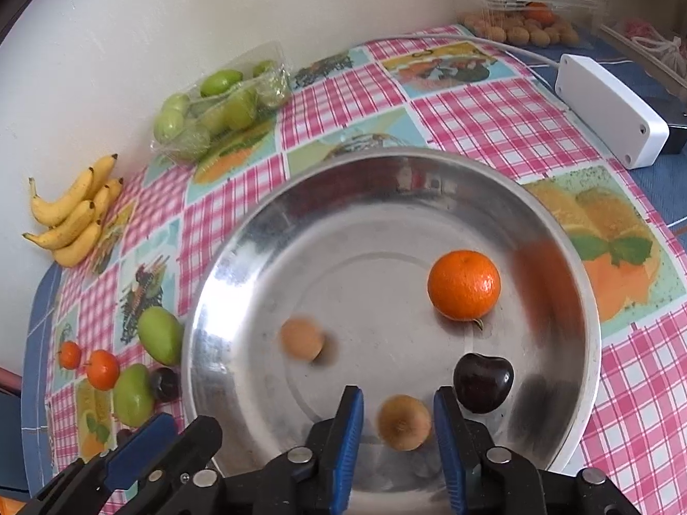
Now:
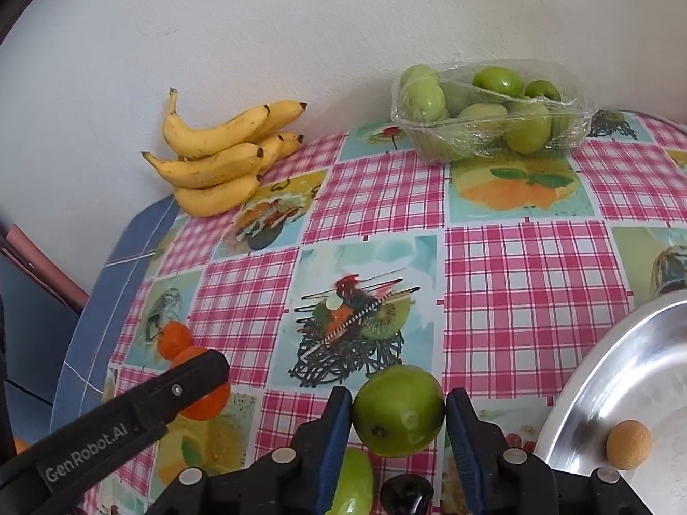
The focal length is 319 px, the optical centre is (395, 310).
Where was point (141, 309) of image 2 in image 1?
[54, 350]
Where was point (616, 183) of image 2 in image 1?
[304, 116]
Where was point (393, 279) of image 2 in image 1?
[159, 256]
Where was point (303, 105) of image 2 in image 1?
[114, 156]
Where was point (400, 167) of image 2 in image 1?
[172, 177]
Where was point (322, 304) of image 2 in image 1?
[130, 290]
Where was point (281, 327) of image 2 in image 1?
[115, 315]
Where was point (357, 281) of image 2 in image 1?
[144, 267]
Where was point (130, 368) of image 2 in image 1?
[56, 393]
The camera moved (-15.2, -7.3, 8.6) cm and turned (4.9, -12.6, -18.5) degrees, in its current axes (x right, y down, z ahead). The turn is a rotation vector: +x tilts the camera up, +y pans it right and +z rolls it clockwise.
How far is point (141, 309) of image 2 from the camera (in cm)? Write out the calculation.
Same point in image 1: (54, 350)
Lens distortion: too large to triangulate
Depth by eye: about 31.4 cm
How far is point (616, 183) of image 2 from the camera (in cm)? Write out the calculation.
Same point in image 1: (304, 116)
Lens distortion: too large to triangulate
Depth by eye: about 20.5 cm
